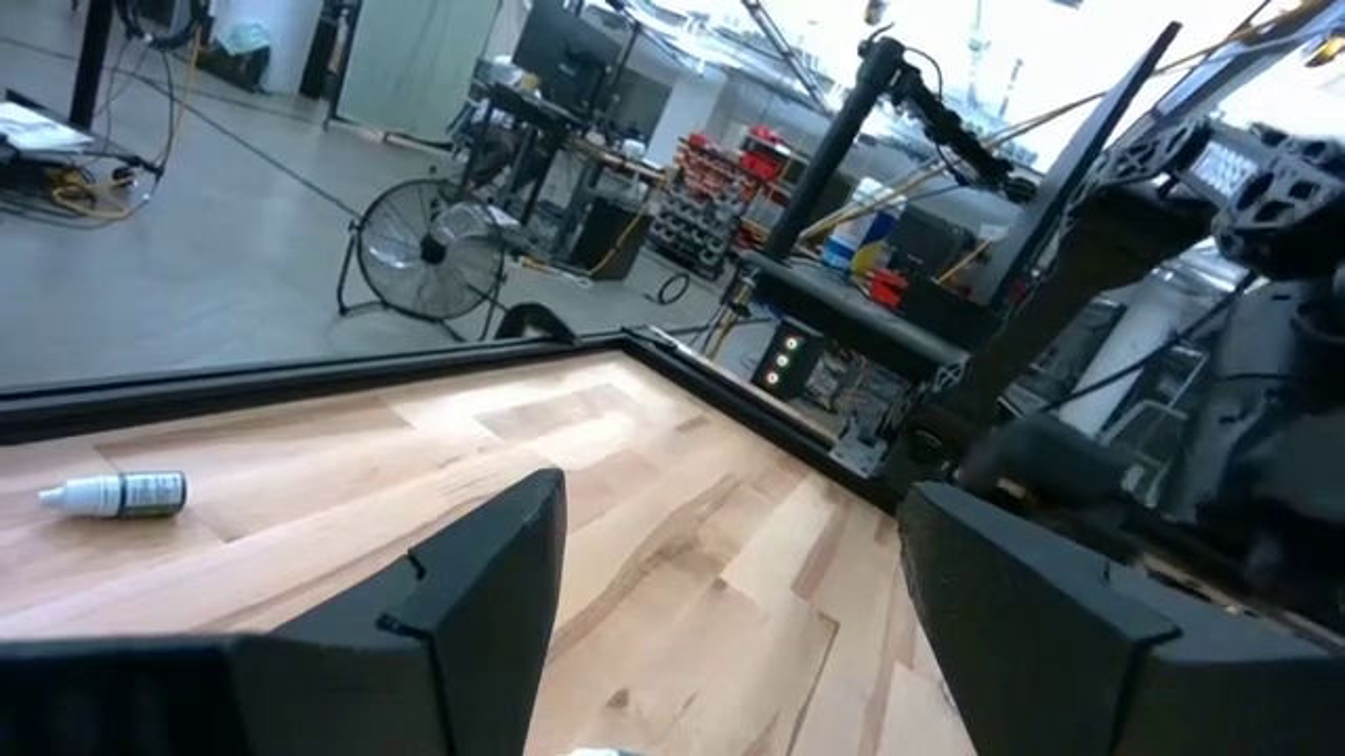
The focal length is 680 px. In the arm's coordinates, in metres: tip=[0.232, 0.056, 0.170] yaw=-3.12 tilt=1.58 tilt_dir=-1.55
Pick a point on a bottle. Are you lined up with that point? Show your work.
Bottle: at (133, 494)
Spot straight below the gripper: below the image
Gap right in the image: about -0.191 m
Gap up in the image: about 0.166 m
Image right, in the arm's axes = (cos(yaw), sin(yaw)) = (cos(-3.12), sin(-3.12)) = (-1.000, -0.022)
Image up, in the arm's axes = (-sin(yaw), cos(yaw)) = (0.022, -1.000)
Move = gap right * image right + gap up * image up = -0.191 * (-1.000, -0.022) + 0.166 * (0.022, -1.000) = (0.195, -0.162) m
Goal = tip + move = (0.232, 0.056) + (0.195, -0.162) = (0.427, -0.106) m
Length of the move = sqrt(0.195^2 + (-0.162)^2) = 0.254 m
Lined up (within 0.02 m)? 0.254 >= 0.02, so no
